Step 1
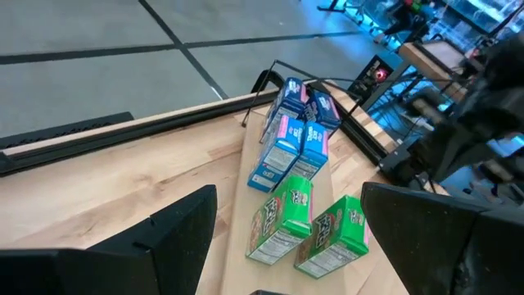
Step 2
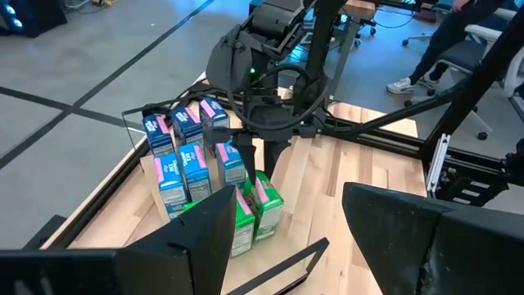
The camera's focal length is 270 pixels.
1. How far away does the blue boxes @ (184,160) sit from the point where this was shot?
Roughly 0.480 metres.
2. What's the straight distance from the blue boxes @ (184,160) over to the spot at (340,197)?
Roughly 0.408 metres.
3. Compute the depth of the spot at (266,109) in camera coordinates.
Roughly 0.408 metres.
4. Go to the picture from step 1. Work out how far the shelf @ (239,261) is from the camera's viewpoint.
Roughly 0.386 metres.
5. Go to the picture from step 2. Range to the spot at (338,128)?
Roughly 0.835 metres.
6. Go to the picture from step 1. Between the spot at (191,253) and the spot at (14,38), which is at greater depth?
The spot at (14,38).
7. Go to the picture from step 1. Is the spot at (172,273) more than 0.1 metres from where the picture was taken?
No.
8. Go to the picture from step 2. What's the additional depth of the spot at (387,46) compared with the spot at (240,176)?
Roughly 3.021 metres.
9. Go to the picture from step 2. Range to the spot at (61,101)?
Roughly 2.020 metres.
